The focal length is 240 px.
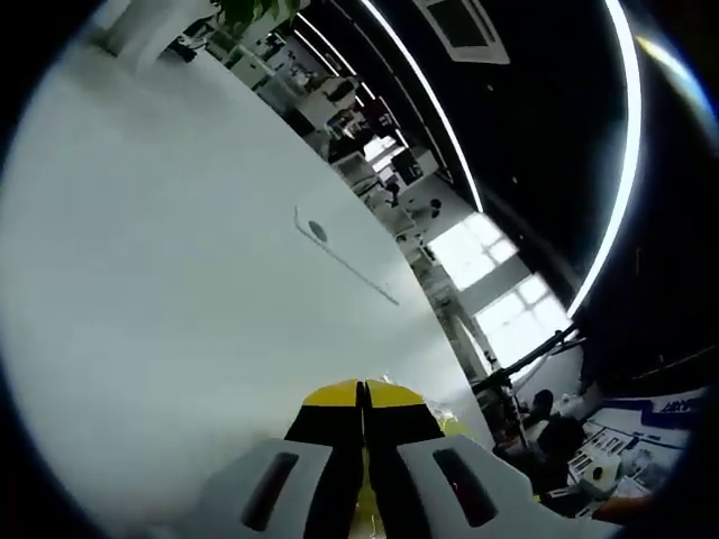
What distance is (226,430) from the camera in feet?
0.292

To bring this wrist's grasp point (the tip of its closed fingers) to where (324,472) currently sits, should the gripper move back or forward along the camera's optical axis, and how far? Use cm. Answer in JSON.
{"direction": "back", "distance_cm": 8.0}

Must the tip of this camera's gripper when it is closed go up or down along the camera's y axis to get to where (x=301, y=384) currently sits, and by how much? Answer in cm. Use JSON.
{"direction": "down", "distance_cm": 3.6}

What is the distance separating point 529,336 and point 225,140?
5.204 metres

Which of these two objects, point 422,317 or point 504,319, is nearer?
point 422,317

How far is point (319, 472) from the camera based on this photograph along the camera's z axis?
4.4 centimetres

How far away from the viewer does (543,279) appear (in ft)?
13.452

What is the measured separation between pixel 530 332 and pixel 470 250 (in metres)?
2.417

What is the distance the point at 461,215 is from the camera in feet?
18.944

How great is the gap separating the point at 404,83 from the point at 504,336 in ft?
19.086

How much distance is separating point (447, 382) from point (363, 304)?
333 mm

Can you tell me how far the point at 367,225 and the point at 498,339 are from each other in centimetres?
455.2

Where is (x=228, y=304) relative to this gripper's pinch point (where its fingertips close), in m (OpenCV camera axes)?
(-0.092, -0.026, 0.022)

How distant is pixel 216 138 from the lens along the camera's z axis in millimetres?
243

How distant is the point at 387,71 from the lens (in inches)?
163.83

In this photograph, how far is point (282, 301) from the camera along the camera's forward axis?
0.203 m

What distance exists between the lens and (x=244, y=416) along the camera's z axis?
0.345 ft

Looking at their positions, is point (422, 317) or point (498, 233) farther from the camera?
point (498, 233)

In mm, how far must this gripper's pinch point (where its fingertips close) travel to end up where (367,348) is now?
169

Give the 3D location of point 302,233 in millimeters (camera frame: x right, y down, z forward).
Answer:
(-85, -52, 324)

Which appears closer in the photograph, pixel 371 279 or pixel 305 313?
pixel 305 313

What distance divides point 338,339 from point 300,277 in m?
0.078

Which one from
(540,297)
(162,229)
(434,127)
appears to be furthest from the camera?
(434,127)

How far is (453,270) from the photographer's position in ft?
17.402

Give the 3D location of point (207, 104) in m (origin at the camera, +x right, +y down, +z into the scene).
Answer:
(-0.262, -0.277, 0.260)

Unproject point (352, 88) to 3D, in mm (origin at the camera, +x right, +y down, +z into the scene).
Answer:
(-120, -1922, 1974)

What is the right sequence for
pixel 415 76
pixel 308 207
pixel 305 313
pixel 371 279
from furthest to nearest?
pixel 415 76
pixel 371 279
pixel 308 207
pixel 305 313
